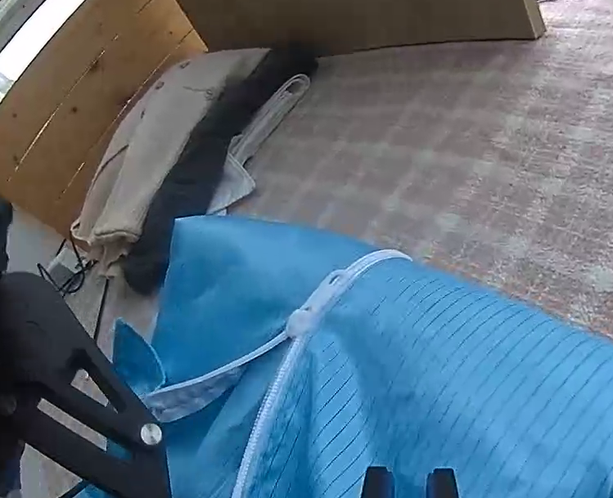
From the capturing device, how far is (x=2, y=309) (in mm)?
134

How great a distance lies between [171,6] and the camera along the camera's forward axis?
0.732 m

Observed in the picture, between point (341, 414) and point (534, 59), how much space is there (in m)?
0.268

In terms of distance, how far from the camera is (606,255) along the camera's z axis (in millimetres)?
186

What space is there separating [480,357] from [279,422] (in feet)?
0.245

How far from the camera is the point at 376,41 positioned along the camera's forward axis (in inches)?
17.46

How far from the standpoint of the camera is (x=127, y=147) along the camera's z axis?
544 millimetres

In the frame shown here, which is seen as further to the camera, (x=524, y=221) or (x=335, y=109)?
(x=335, y=109)

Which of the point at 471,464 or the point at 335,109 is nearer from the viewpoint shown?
the point at 471,464

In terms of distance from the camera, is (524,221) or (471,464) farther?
(524,221)

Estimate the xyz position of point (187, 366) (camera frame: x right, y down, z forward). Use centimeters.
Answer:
(-6.1, 5.6, 24.2)

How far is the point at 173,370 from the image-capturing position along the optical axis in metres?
0.248

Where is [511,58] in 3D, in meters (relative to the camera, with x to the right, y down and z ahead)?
(0.133, -0.139, 0.312)

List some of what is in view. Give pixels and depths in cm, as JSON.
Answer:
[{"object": "white zipper", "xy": [264, 414], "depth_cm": 17.3}]

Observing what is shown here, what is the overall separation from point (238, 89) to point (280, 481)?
40.3 centimetres

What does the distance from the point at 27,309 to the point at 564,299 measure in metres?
0.202

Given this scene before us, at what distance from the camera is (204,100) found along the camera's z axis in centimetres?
48.2

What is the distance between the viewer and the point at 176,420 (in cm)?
21.6
